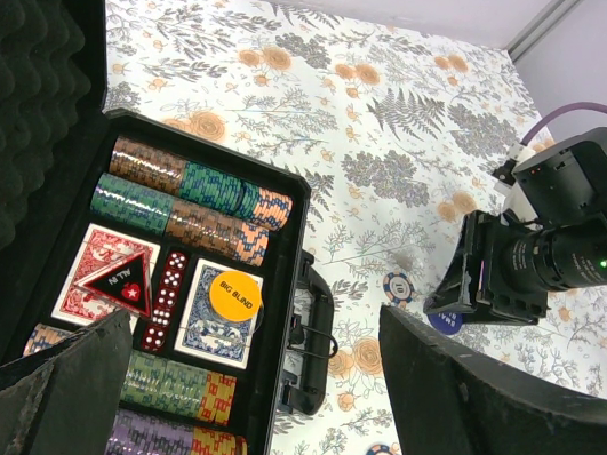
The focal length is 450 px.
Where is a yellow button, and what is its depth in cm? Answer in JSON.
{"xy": [236, 298], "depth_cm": 39.9}
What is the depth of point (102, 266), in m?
0.383
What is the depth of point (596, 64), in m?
0.745
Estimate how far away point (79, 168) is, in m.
0.384
